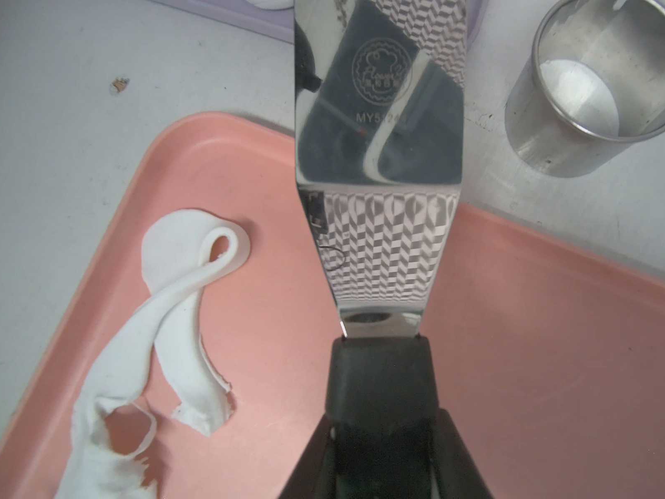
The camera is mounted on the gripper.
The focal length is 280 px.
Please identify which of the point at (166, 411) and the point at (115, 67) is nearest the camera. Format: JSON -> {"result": "point at (166, 411)"}
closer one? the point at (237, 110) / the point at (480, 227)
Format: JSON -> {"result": "point at (480, 227)"}
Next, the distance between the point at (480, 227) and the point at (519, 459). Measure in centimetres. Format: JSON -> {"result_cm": 10.4}
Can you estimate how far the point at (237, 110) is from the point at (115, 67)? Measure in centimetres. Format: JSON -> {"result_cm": 8.2}
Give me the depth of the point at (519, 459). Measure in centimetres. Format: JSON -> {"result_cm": 11.7}
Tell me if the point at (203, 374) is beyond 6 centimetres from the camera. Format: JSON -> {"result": true}
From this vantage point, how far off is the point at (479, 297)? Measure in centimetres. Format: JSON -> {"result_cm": 13.2}
